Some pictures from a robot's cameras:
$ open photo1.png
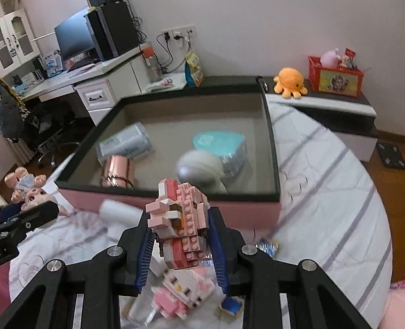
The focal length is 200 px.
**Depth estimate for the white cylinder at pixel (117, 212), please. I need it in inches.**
About 7.4 in

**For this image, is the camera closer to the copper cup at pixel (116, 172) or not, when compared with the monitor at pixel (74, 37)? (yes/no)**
Yes

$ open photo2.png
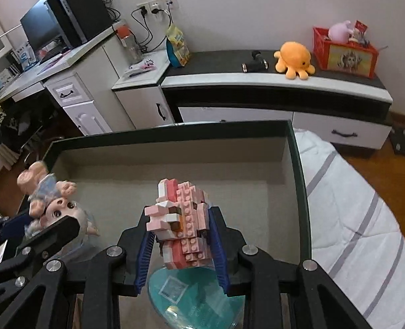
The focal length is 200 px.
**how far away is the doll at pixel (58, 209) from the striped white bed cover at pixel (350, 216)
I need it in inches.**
About 9.9 in

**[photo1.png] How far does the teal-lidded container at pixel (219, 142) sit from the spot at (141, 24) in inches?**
About 56.4 in

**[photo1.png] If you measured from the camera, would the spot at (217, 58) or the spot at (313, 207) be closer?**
The spot at (313, 207)

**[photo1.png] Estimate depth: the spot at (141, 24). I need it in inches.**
About 46.9 in

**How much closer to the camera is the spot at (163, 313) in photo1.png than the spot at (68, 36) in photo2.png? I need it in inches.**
24.5 in

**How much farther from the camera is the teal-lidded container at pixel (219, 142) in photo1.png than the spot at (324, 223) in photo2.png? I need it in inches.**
4.0 in

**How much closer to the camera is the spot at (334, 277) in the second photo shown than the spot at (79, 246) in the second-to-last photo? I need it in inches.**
3.5 in

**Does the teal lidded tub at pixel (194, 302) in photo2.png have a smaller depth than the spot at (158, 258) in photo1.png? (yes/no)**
Yes

